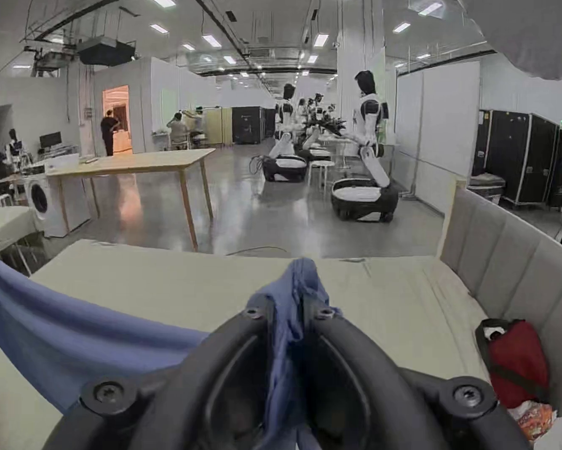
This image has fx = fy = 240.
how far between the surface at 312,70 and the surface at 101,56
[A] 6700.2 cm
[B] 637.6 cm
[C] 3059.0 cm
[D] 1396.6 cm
B
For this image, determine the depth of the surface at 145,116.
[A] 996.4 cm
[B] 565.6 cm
B
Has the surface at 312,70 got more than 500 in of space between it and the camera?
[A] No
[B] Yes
A
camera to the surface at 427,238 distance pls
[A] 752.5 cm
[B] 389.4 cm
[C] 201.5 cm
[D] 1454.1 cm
C
